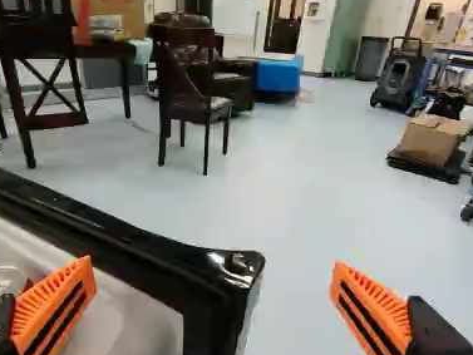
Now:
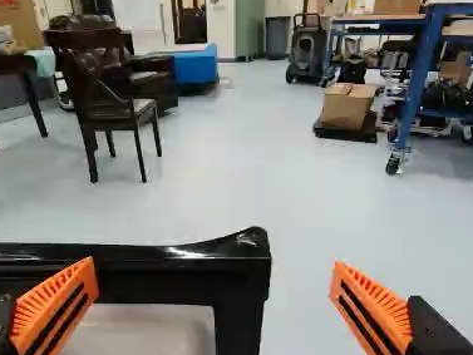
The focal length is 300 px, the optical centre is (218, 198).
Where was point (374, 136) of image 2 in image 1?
[457, 177]
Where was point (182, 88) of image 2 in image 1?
[260, 94]
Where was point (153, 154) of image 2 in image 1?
[219, 151]
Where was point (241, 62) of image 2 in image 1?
[326, 77]
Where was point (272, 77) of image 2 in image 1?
[356, 97]
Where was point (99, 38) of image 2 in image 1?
[194, 36]
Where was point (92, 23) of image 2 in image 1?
[190, 21]
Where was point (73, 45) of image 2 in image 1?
[170, 40]
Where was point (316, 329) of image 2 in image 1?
[340, 352]
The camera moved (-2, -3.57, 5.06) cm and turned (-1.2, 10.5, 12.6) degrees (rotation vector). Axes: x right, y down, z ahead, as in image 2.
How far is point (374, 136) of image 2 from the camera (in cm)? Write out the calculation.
Same point in image 1: (457, 177)
Lens distortion: small
Without the rotation = (457, 177) rotated by (1.2, -10.5, -12.6) degrees = (369, 133)
Shift in x = 369 - 374 = -5 px, too small to triangulate
Depth ≈ 252.5 cm
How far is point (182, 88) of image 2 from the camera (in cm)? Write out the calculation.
Same point in image 1: (260, 94)
Lens distortion: small
Without the rotation = (260, 94) rotated by (1.2, -10.5, -12.6) degrees = (181, 86)
Shift in y = 86 - 88 = -2 px, too small to triangulate
Depth ≈ 429.1 cm
